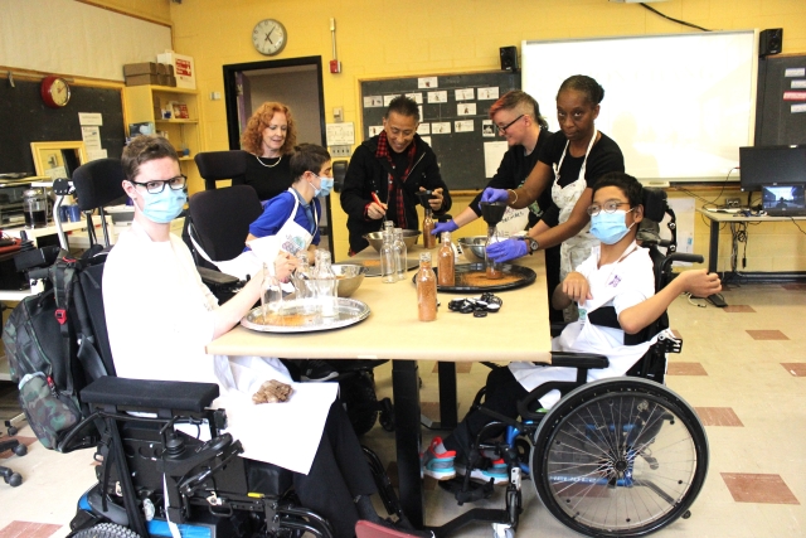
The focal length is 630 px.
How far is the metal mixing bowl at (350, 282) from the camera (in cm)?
202.7
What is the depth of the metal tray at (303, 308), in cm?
179.3
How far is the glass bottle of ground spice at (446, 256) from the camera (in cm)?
206.6
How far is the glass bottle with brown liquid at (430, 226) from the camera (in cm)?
296.3
